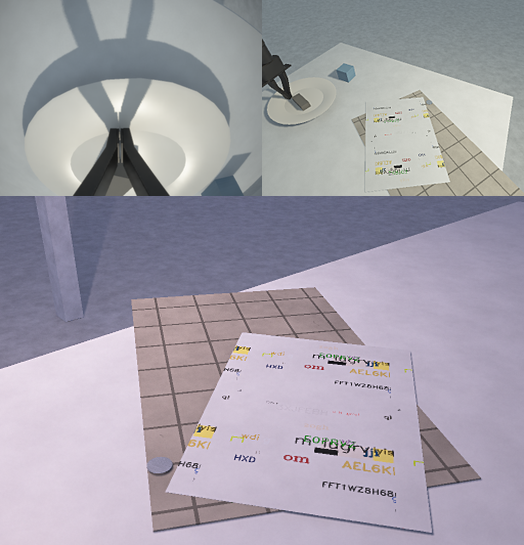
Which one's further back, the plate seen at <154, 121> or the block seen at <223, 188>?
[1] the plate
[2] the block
2
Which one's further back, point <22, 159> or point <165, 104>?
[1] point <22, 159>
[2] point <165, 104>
1
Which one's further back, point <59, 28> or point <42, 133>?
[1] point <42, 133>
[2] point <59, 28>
1
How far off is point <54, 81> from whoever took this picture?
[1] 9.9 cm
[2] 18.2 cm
1
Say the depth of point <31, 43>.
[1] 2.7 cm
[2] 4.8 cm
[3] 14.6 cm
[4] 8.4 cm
4
